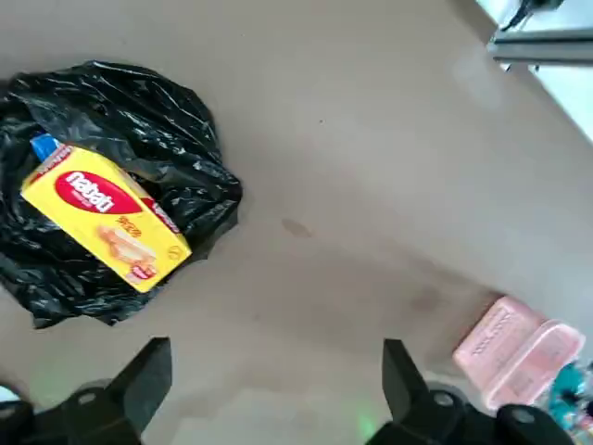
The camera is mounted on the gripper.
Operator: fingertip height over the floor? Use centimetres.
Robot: 45.1 centimetres
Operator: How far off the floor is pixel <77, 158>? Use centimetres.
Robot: 9.0 centimetres
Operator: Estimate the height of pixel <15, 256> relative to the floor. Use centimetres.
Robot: 4.7 centimetres
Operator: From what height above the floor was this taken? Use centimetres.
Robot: 56.3 centimetres
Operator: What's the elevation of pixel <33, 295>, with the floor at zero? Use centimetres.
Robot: 5.2 centimetres
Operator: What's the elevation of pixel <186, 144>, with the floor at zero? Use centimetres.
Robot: 3.4 centimetres
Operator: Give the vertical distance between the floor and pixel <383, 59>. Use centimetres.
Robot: 0.0 centimetres
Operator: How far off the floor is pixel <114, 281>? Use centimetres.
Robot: 2.2 centimetres
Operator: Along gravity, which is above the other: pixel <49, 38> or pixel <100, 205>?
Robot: pixel <100, 205>
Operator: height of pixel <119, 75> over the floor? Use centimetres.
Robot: 2.6 centimetres
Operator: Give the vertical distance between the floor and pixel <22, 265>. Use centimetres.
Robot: 5.7 centimetres
